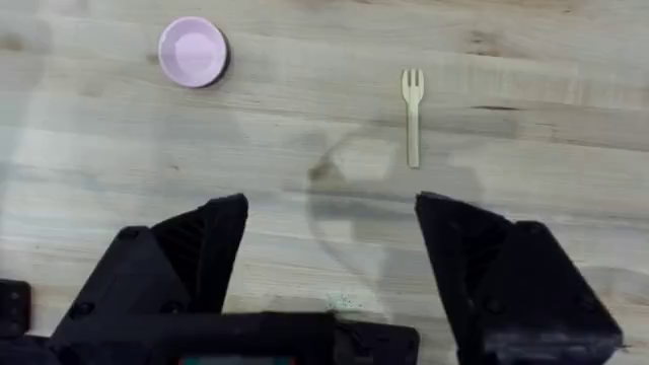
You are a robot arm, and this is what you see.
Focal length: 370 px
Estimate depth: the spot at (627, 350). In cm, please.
About 45.2 cm.

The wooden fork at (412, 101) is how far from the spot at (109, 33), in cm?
About 36.6 cm.

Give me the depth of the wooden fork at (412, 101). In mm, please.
About 429 mm.

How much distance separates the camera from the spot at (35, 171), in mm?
About 459 mm.

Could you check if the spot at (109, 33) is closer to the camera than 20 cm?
No.

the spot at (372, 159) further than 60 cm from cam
No.

